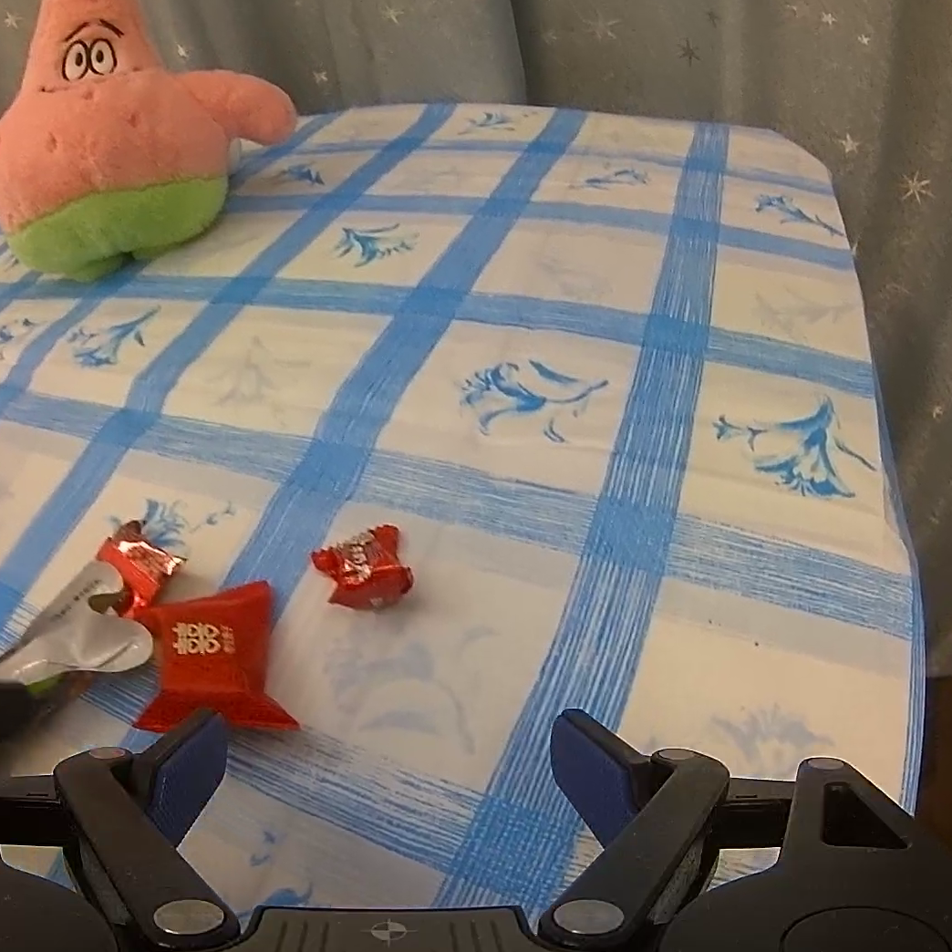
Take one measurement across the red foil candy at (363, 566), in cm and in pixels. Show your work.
Real size ≈ 2.5 cm
Edges: (352, 538), (379, 607)
Size in the image = √((379 - 352)² + (607 - 538)²) = 74 px
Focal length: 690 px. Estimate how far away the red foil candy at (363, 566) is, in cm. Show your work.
Depth = focal length · real size / size in the image = 690 · 2.5 / 74 = 23.3 cm
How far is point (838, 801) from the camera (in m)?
0.074
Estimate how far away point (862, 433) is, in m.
0.221
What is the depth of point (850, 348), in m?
0.250
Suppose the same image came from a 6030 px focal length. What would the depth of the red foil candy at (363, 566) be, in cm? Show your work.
Depth = focal length · real size / size in the image = 6030 · 2.5 / 74 = 203.7 cm
